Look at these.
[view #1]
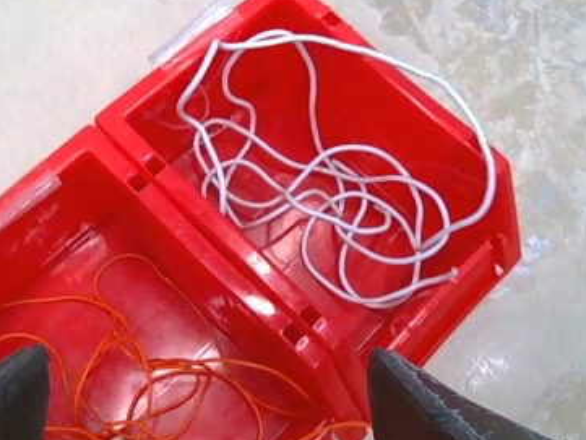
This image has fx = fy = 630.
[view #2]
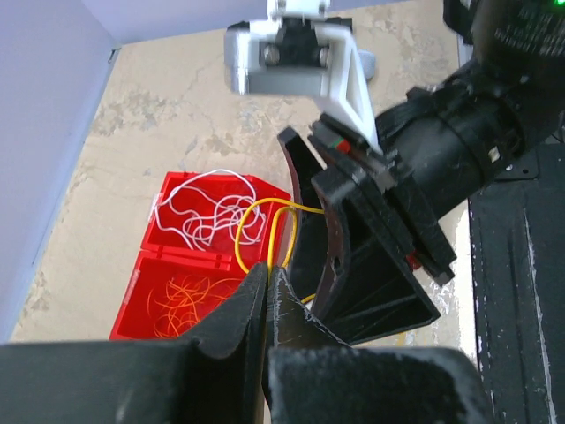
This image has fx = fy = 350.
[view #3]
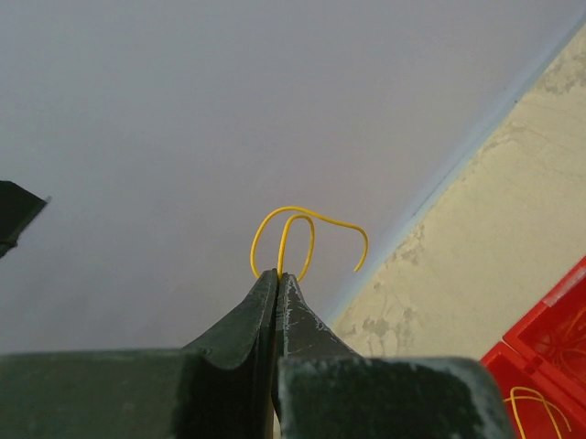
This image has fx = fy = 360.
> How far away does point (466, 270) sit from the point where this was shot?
Roughly 47.8 centimetres from the viewpoint.
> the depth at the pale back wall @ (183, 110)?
The pale back wall @ (183, 110) sits about 46.6 centimetres away.
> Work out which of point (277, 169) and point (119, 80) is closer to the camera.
Should be point (119, 80).
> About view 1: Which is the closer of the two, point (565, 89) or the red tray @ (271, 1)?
The red tray @ (271, 1) is closer.
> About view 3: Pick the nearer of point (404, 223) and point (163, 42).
Point (163, 42).
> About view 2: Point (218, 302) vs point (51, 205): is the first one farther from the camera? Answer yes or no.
no
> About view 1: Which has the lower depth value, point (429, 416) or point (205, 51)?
Point (429, 416) is the nearer one.
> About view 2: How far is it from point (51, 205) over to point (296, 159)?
My estimate is 65.7 centimetres.
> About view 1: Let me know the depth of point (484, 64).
I'd say 40.6 centimetres.
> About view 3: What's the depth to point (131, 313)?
About 52.4 centimetres.
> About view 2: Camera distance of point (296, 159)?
Roughly 19.1 centimetres from the viewpoint.
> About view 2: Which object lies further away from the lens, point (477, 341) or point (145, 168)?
Point (145, 168) is further away.
